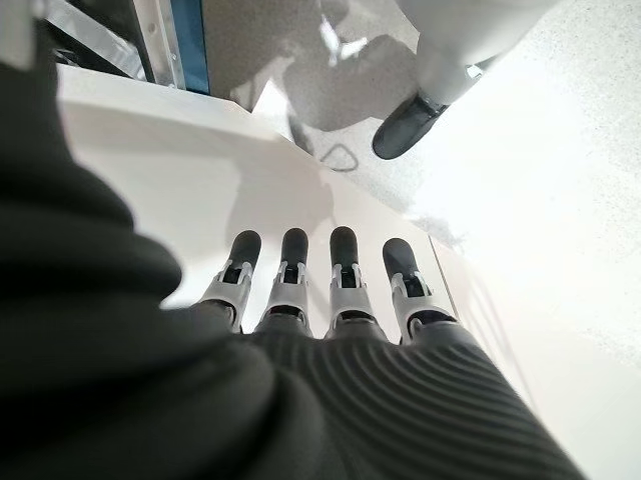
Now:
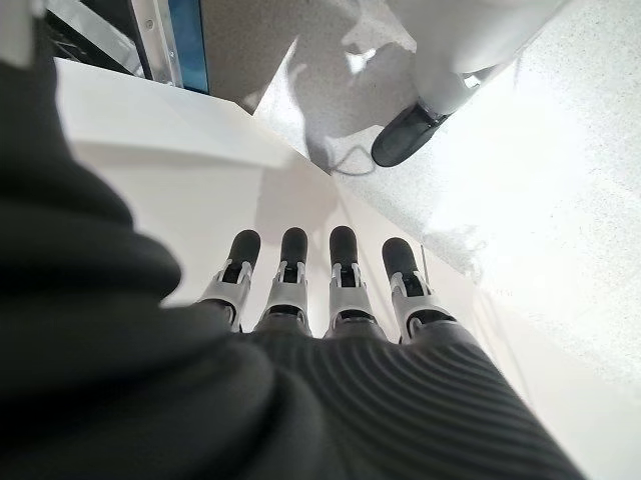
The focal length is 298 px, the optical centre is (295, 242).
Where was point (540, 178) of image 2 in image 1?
[538, 163]
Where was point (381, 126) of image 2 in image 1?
[379, 119]
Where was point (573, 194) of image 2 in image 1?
[571, 177]
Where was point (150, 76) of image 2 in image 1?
[153, 79]
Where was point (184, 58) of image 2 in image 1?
[185, 60]
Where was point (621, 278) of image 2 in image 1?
[620, 256]
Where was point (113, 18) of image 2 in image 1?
[112, 24]
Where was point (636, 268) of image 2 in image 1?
[634, 245]
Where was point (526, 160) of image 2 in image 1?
[524, 146]
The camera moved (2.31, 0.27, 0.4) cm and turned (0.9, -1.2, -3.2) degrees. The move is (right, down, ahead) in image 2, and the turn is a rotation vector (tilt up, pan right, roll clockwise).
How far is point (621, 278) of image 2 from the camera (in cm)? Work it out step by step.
Match in image 1: (620, 256)
Lens distortion: too large to triangulate
Depth by eye ≈ 47.3 cm
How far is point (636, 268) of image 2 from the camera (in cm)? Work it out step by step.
Match in image 1: (634, 245)
Lens distortion: too large to triangulate
Depth by eye ≈ 46.0 cm
